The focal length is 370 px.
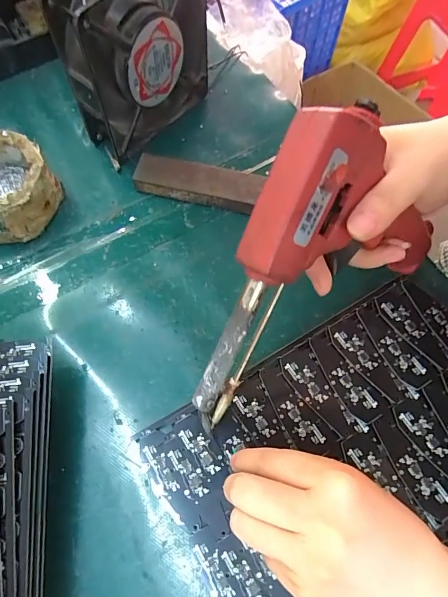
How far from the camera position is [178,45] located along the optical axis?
32.1 centimetres

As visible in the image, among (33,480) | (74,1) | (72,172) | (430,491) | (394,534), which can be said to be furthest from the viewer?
(72,172)

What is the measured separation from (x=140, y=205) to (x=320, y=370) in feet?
0.679

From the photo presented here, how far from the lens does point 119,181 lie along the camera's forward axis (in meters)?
0.340

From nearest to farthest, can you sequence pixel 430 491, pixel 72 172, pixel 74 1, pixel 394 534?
pixel 394 534 → pixel 430 491 → pixel 74 1 → pixel 72 172

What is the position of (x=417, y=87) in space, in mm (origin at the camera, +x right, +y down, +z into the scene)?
(646, -697, 1370)

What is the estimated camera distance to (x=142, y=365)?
0.896ft

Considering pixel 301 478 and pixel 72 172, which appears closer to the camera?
pixel 301 478

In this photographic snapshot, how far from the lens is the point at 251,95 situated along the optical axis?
390mm

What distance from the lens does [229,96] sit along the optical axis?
392mm

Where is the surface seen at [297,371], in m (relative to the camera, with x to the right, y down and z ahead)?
(0.051, 0.053, 0.258)

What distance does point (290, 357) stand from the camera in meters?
0.264

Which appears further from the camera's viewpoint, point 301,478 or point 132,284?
point 132,284

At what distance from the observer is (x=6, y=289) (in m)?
0.291

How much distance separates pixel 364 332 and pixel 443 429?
0.080 metres

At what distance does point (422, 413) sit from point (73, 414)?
0.243 meters

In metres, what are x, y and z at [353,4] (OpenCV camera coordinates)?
(0.383, -0.869, 1.237)

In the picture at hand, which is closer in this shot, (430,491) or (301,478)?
(301,478)

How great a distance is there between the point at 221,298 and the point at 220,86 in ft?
0.759

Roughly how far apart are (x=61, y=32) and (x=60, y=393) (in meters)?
0.254

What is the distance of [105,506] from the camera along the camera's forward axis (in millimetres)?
226

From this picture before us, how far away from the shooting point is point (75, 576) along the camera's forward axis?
20.8 cm

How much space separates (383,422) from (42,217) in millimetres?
306
